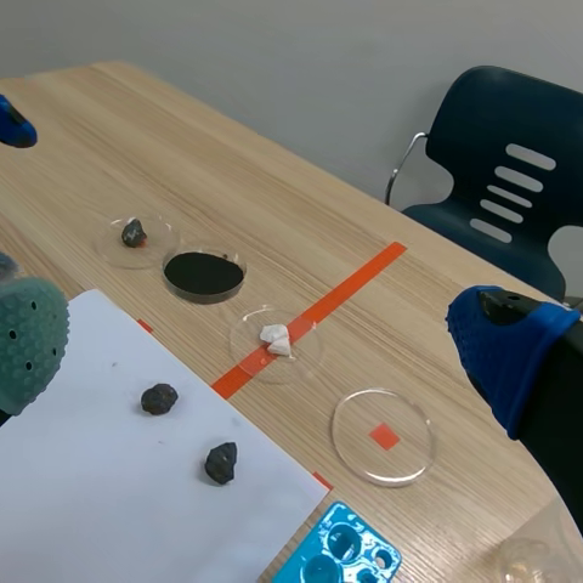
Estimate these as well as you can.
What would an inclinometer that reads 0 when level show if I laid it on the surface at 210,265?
around 3 deg
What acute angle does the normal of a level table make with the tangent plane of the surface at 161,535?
around 90 deg
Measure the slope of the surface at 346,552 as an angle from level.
around 3 deg
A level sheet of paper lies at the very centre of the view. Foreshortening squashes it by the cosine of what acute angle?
around 46 deg
